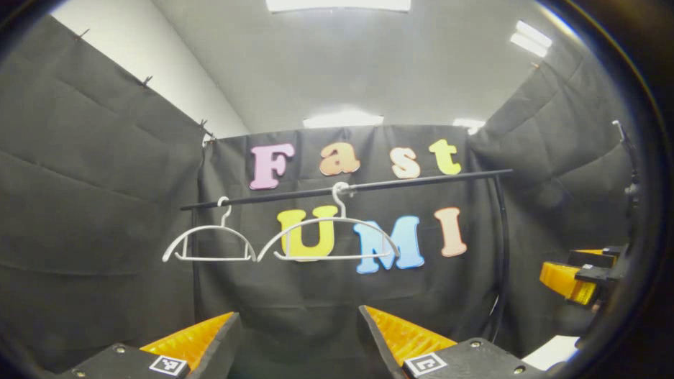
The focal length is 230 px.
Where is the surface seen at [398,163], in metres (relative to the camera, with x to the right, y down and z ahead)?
(0.387, -0.182, 1.382)

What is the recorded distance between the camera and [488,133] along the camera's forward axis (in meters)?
1.305

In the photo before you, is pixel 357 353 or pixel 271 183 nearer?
pixel 357 353

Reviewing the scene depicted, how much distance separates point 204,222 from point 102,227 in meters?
0.650

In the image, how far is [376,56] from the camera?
2.218m

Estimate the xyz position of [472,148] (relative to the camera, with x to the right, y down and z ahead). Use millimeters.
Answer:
(893, -305, 1291)

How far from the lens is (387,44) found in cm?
202.5

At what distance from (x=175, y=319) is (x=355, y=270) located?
93.8cm

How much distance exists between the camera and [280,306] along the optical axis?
0.933 meters

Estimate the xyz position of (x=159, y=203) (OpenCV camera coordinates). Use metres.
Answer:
(-0.866, 0.073, 0.881)

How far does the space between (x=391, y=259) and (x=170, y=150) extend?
139.3 centimetres

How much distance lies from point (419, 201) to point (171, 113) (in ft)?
5.299

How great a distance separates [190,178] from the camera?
120.8 cm

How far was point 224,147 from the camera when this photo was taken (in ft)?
4.767

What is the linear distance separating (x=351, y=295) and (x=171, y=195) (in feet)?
3.621

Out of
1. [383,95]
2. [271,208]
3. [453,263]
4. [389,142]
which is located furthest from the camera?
[383,95]

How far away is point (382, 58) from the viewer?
7.329 feet

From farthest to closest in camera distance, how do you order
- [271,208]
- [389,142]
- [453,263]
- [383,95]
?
[383,95], [389,142], [271,208], [453,263]

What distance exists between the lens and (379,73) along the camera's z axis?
2.482 metres

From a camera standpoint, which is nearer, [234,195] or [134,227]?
[134,227]

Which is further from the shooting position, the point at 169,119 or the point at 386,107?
the point at 386,107

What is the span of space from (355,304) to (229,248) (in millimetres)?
709

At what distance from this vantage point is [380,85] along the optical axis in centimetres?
267.7
